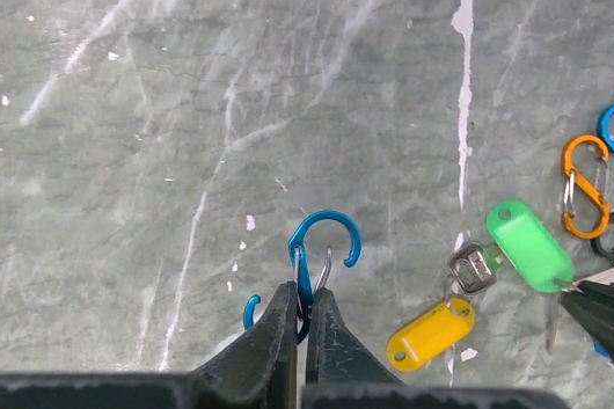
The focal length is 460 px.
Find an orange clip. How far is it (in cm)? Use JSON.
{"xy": [570, 173], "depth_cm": 22.1}
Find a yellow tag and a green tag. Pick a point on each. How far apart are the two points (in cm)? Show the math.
Yellow tag: pixel (447, 321), depth: about 22.4 cm
Green tag: pixel (536, 256), depth: about 20.8 cm
Difference in the image plane: about 4.9 cm
Depth difference = 22.4 - 20.8 = 1.6 cm
Distance = sqrt(difference in the image plane^2 + depth difference^2) = sqrt(4.9^2 + 1.6^2) = 5.2 cm
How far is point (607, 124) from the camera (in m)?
0.22
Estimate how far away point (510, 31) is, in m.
0.21
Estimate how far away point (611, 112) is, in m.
0.22
